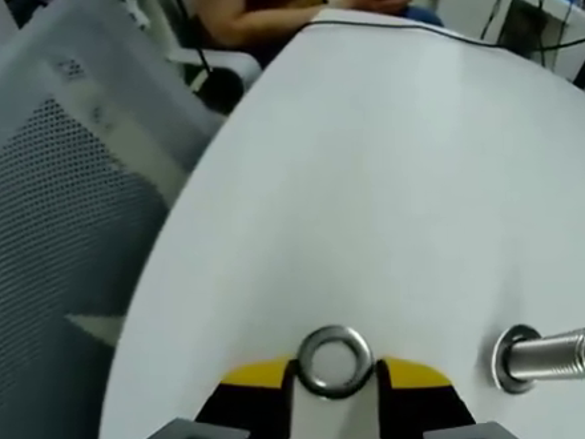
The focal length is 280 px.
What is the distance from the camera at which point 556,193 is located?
0.14m

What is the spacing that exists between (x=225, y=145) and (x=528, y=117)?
10.32 inches

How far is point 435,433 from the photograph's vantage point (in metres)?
0.05

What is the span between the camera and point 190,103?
0.19 meters

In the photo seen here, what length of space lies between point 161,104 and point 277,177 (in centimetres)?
10.5

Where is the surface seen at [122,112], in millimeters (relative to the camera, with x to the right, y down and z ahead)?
(-125, -78, 168)

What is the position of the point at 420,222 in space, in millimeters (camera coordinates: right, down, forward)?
(71, 1, 146)

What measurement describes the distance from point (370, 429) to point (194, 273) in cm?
12.2

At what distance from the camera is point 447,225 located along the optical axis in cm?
14.3

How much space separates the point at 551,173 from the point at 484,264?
0.11 metres

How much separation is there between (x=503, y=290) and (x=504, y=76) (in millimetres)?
238

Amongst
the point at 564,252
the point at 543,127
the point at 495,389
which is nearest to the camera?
the point at 495,389

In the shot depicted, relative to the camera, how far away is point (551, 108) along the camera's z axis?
0.18 meters

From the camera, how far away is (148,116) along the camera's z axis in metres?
0.18

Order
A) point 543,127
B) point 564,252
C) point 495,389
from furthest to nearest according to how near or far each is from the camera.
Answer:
point 543,127
point 564,252
point 495,389

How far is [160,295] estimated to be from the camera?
14.8 cm

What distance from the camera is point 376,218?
0.495 feet

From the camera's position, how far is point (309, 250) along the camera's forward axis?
14.8 centimetres

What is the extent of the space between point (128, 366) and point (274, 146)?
0.550 ft

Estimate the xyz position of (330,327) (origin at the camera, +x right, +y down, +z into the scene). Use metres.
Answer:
(0.017, 0.050, 0.123)

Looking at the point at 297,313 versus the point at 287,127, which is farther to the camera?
the point at 287,127

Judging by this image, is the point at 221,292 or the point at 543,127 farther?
the point at 543,127

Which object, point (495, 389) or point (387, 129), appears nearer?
point (495, 389)
